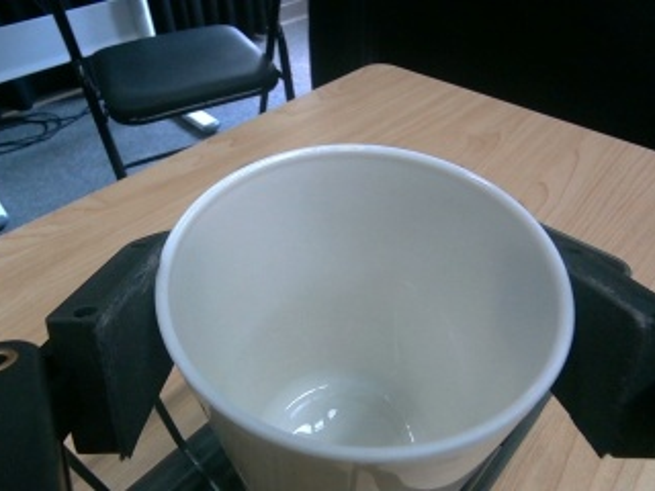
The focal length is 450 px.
depth to the spot at pixel (473, 332) = 102 mm.
the spot at pixel (437, 311)-to-spot at pixel (594, 19) depth gap = 783 mm.
the spot at pixel (582, 140) z distance from camera = 397 mm.
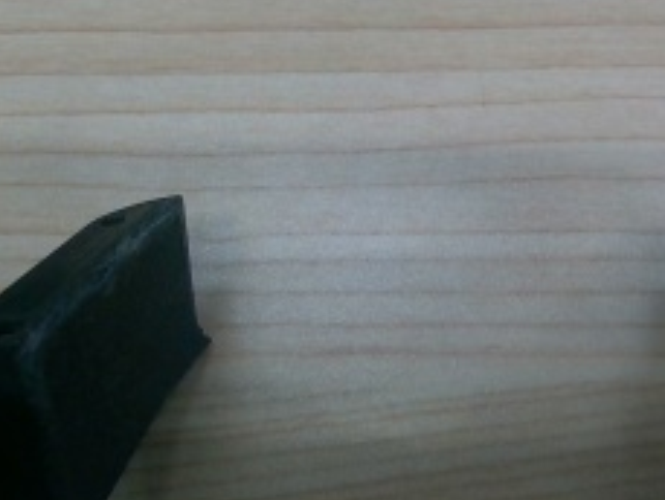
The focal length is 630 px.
depth to the spot at pixel (422, 62) = 120 mm.
the spot at pixel (201, 13) z distance from camera = 129 mm.
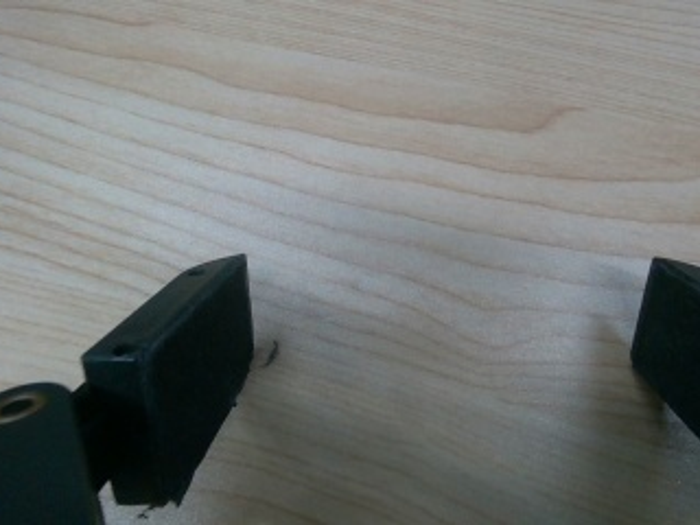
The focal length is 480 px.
depth to the spot at pixel (493, 434) = 97 mm.
the spot at pixel (650, 51) z distance from camera = 136 mm.
